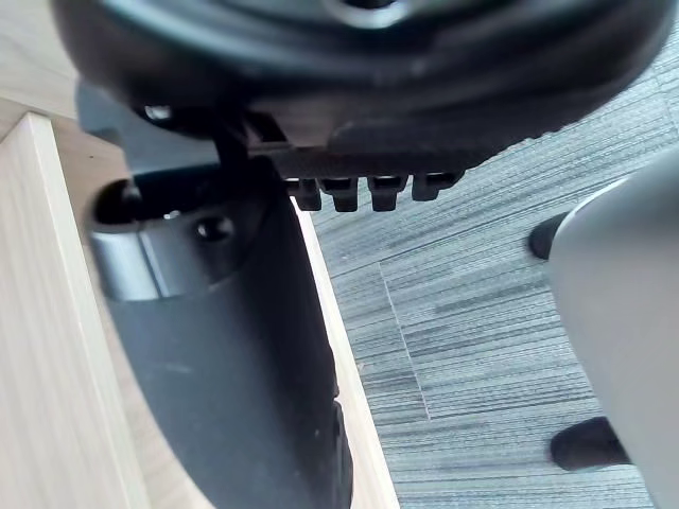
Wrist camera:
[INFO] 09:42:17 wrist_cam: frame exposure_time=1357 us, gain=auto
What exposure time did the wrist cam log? The logged exposure time was 1357 us.
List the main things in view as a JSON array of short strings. ["black gripper", "striped grey carpet", "light wood surface", "pale rounded object with dark feet"]
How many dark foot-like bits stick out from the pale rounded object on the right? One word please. Two
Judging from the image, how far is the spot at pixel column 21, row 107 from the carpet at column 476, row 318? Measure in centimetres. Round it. 63 cm.
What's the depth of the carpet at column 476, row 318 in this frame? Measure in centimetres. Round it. 56 cm.
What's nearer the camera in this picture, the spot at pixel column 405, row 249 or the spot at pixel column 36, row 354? The spot at pixel column 36, row 354.
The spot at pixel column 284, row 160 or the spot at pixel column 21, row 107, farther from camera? The spot at pixel column 21, row 107.
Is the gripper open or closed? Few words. Can't tell from this view
